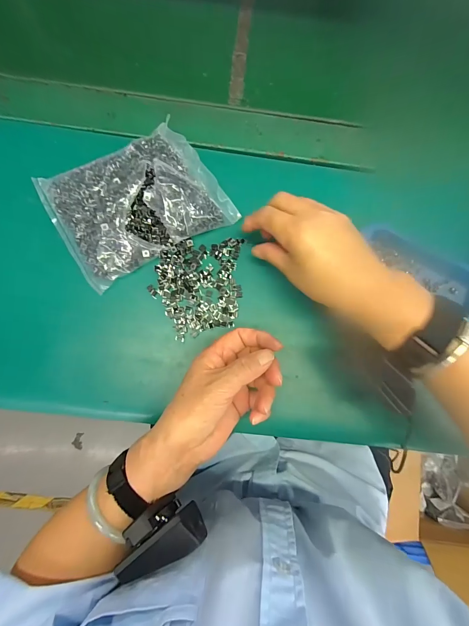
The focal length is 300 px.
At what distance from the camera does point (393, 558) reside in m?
0.21

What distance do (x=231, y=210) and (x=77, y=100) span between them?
0.21 m

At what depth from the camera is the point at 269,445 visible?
0.42 m

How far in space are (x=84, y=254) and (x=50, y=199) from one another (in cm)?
6.8

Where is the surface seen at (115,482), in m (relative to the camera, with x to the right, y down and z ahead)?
(-0.099, 0.141, 0.247)

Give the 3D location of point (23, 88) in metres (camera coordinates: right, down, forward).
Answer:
(-0.228, -0.242, 0.325)

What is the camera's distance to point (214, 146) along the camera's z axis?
0.34m

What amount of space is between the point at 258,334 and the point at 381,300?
10.4cm

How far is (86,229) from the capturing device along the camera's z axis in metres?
0.30

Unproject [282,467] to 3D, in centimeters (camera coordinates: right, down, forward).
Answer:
(6.1, 19.6, 37.5)

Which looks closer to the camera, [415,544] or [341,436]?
[341,436]

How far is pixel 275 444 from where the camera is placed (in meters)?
0.42

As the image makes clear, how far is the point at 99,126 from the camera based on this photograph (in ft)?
1.11

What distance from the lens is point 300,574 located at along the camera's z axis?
0.21 m

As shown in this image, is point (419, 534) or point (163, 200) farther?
point (419, 534)

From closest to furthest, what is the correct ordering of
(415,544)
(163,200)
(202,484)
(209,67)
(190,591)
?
(190,591)
(163,200)
(202,484)
(209,67)
(415,544)

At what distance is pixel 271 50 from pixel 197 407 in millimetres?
432

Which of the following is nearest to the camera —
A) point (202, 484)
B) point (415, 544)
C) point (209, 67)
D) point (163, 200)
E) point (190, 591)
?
point (190, 591)

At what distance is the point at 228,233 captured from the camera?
0.33 meters

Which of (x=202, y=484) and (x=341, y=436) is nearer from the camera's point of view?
(x=341, y=436)

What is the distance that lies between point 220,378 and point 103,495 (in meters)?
0.14

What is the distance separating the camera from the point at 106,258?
0.30 metres

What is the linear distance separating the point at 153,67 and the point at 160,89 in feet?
0.09
